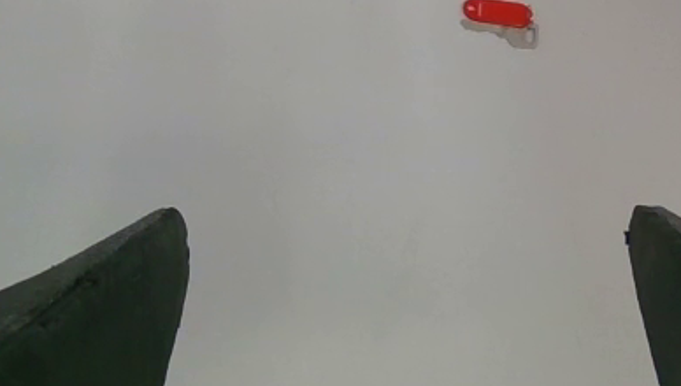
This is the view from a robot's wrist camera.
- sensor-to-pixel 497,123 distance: 46.5 cm
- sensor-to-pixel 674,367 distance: 12.2 cm
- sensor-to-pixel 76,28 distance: 49.4 cm
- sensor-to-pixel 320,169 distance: 44.7 cm
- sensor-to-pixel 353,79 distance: 47.9 cm
